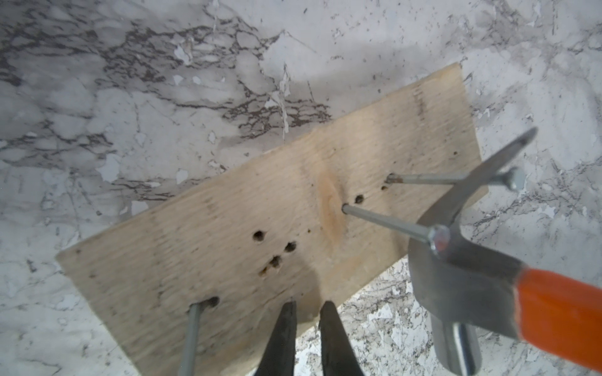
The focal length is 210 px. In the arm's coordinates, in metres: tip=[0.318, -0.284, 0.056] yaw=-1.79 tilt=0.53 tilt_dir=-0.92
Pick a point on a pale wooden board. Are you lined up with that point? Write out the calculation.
Pale wooden board: at (185, 253)
Where the gripper would land: (304, 311)
Offset right in the image: about -0.046 m
Offset up in the image: about 0.031 m
Image right, in the arm's axes = (cos(yaw), sin(yaw)) = (cos(-1.79), sin(-1.79)) = (-0.217, -0.976)
Image up, in the arm's axes = (-sin(yaw), cos(yaw)) = (0.976, -0.217)
Move = offset right * image right + offset up * image up = -0.046 * (-0.217, -0.976) + 0.031 * (0.976, -0.217) = (0.040, 0.038) m
New position = tip + move = (0.318, -0.284) + (0.040, 0.038) = (0.358, -0.246) m
Length of the move = sqrt(0.040^2 + 0.038^2) = 0.055 m
Lined up (within 0.02 m)? 0.055 >= 0.02, so no
